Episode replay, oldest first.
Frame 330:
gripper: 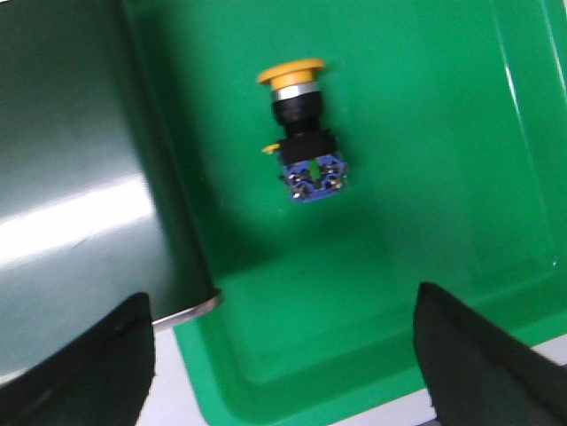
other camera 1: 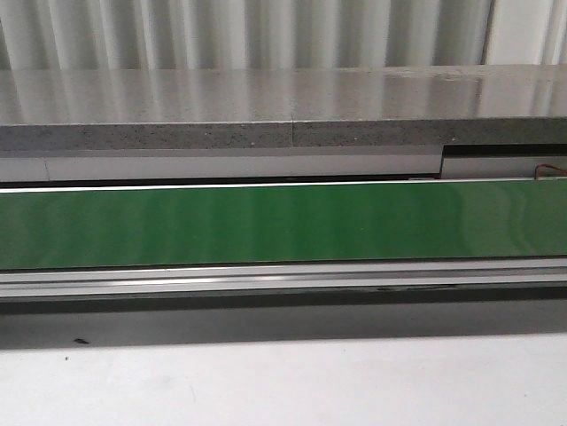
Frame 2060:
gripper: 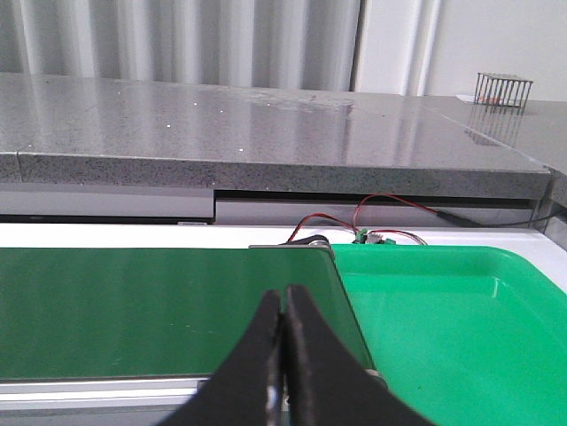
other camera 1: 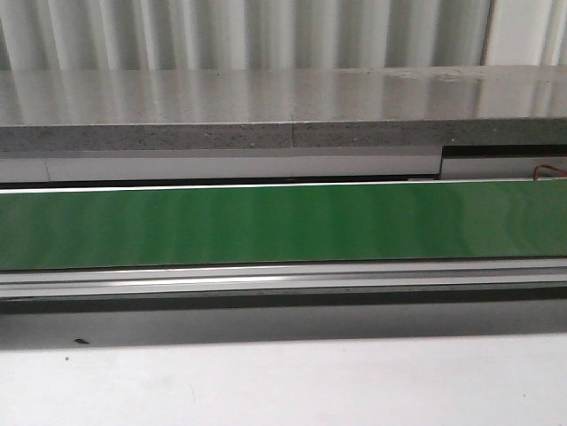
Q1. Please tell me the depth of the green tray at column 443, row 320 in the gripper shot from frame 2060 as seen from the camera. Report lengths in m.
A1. 0.423 m

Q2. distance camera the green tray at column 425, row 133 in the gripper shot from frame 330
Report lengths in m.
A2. 0.272 m

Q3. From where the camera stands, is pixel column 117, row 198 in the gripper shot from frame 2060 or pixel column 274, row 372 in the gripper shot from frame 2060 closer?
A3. pixel column 274, row 372 in the gripper shot from frame 2060

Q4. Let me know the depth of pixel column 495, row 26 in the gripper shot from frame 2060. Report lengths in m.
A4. 1.066 m

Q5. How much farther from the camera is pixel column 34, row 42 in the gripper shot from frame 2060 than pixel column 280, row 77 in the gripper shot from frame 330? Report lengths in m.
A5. 0.747 m

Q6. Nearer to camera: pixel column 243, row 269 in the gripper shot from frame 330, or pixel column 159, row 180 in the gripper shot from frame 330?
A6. pixel column 159, row 180 in the gripper shot from frame 330

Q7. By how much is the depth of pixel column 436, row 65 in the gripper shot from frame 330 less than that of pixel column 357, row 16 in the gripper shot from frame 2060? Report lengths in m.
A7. 0.753 m

